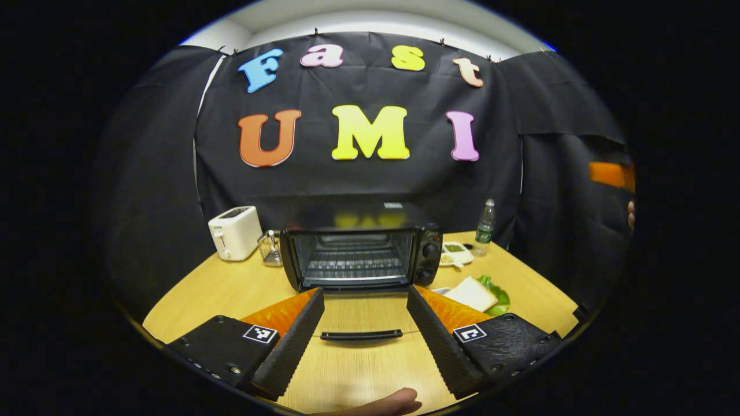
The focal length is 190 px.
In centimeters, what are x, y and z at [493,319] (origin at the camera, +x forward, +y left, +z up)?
(6.7, -6.9, -6.7)

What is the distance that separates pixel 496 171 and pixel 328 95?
35.54 inches

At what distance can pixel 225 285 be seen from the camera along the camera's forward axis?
13.60 inches

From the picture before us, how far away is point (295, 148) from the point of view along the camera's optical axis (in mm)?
676

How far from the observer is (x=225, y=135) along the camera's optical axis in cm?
60.1

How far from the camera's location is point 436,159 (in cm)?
73.0

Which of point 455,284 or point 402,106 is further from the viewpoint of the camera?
point 402,106

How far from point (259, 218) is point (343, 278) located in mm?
547

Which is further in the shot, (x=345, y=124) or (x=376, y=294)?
(x=345, y=124)

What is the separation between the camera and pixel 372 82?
650 mm

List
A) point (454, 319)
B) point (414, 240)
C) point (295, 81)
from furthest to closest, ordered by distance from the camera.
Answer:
1. point (295, 81)
2. point (414, 240)
3. point (454, 319)

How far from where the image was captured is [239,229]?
0.461 meters

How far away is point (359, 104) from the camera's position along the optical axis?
0.672m

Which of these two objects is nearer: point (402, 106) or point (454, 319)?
point (454, 319)

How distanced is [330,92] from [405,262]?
808 mm

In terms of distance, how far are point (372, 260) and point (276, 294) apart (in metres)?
0.264

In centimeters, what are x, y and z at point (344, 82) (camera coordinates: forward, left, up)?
(63.5, 10.5, 66.6)

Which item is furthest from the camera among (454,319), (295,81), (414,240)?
(295,81)

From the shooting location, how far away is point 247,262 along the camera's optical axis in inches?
18.66

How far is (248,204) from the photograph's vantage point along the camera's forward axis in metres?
0.695

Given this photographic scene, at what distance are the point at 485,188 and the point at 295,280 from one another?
2.976 ft

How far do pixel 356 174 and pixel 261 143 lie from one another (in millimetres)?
456

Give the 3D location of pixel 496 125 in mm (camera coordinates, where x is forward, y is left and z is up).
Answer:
(685, -675, 512)
